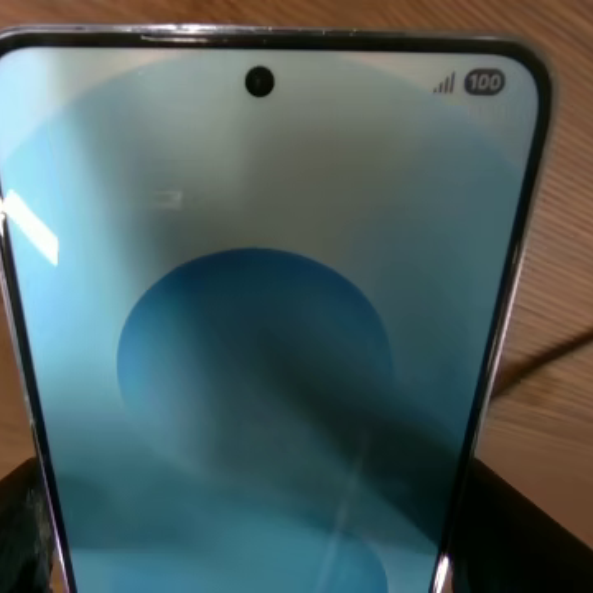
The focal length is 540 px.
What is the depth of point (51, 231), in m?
0.071
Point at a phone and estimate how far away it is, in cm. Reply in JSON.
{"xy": [262, 182], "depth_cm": 6.9}
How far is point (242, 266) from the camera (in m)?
0.074
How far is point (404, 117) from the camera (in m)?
0.066
